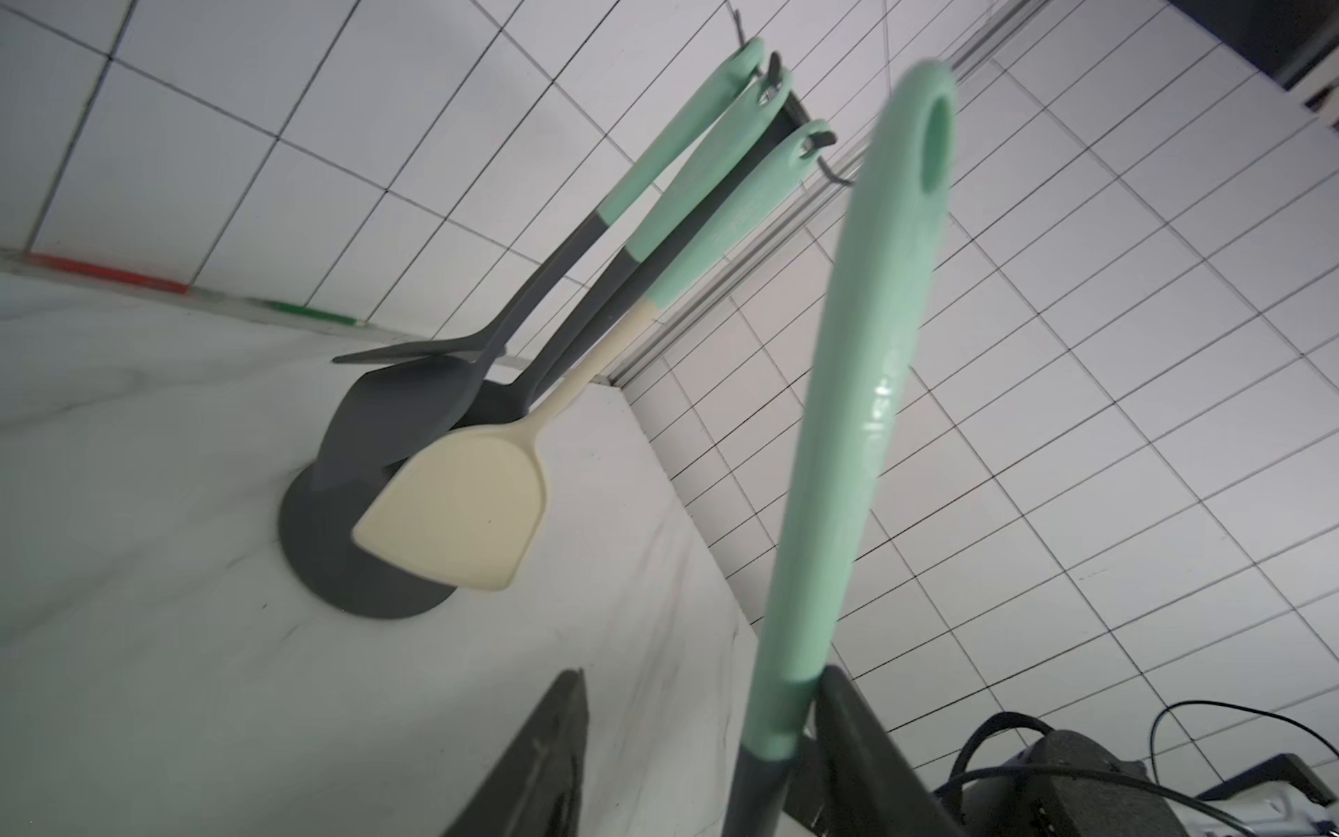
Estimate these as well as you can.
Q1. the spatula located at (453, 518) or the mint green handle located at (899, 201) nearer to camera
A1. the mint green handle

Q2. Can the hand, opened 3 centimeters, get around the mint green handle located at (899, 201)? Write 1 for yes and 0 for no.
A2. 1

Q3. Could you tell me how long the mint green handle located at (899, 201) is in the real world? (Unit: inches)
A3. about 4 inches

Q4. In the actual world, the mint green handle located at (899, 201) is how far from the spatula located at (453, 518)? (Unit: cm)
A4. about 30 centimeters

